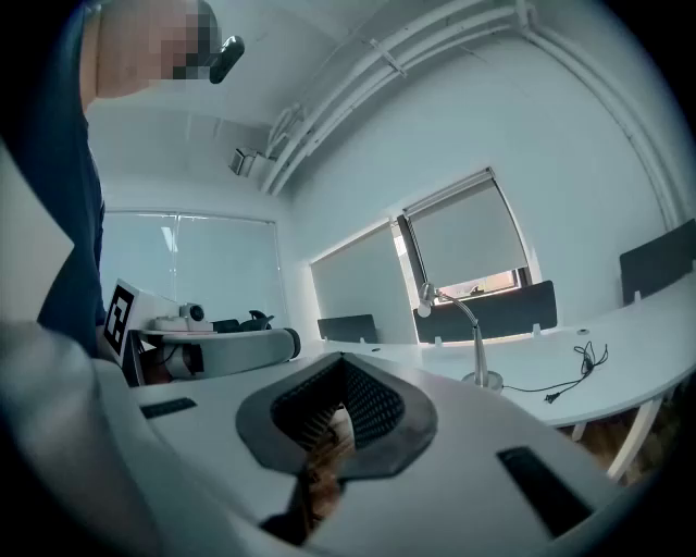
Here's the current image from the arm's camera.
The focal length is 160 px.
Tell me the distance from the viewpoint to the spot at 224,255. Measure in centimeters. 159.5 centimeters
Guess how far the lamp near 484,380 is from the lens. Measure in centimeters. 38.2 centimeters
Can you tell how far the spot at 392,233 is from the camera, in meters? 1.338 meters
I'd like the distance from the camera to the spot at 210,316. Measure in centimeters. 137.2 centimeters
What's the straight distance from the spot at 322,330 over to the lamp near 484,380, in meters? 1.588 meters
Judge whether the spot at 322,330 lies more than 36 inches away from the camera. Yes
